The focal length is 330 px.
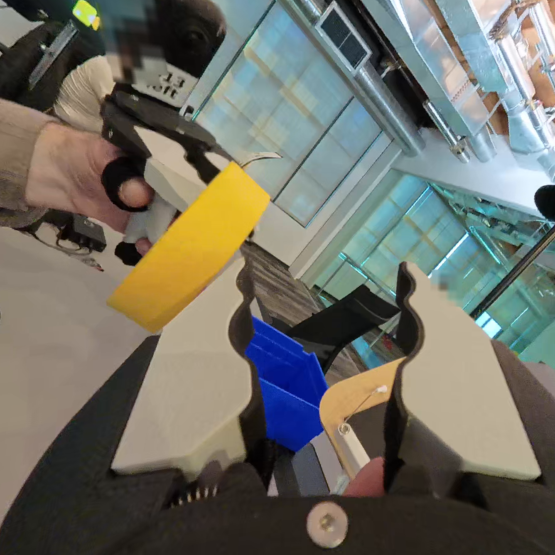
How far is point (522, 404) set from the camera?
6.4 centimetres

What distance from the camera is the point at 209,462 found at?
0.07 meters

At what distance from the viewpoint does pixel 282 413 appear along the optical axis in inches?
20.89

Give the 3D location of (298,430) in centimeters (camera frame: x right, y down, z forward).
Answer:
(4.1, 26.0, 54.9)

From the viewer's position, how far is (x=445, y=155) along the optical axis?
4.30 m

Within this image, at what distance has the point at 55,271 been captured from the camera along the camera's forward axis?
0.61 meters

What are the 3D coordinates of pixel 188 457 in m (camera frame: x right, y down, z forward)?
(-0.016, 0.034, 0.063)

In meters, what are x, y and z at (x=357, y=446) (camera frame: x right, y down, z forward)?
(0.089, 0.183, 0.338)

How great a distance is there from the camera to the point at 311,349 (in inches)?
62.19

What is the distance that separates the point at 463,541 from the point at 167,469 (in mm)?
50

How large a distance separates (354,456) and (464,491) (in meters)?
0.31

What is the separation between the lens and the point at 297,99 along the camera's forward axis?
4.90 metres

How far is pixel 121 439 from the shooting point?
6.9 centimetres

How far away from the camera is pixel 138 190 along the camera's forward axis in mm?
228
